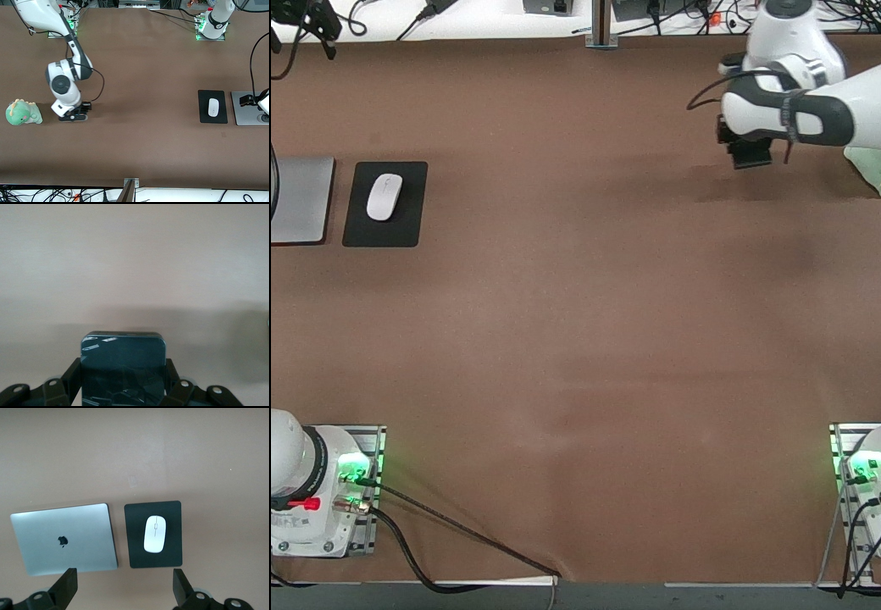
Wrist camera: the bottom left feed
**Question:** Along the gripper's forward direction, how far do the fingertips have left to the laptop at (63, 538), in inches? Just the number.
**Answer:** 12.8

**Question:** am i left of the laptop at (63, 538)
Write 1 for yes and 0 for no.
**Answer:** 0

